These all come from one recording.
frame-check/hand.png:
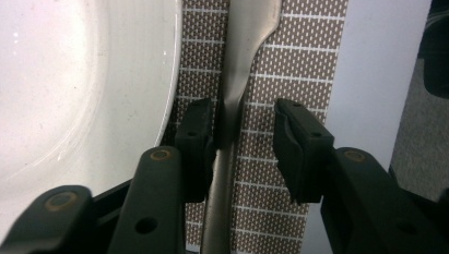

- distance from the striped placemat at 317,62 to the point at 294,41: 13 mm
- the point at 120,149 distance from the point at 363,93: 106 mm
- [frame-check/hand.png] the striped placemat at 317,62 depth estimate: 101 mm
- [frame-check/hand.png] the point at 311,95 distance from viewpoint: 104 mm
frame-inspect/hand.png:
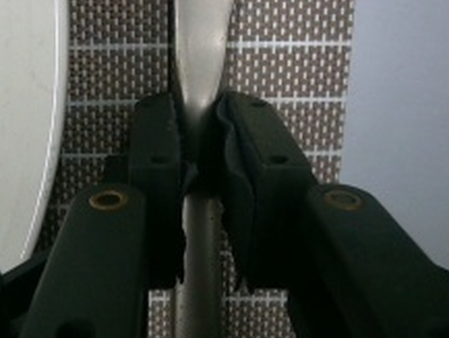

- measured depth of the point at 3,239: 85 mm
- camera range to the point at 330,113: 111 mm
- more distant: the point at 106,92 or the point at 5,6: The point at 106,92
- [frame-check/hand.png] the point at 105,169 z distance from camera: 102 mm
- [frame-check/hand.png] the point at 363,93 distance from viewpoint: 101 mm
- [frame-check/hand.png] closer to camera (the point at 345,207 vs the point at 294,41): The point at 345,207
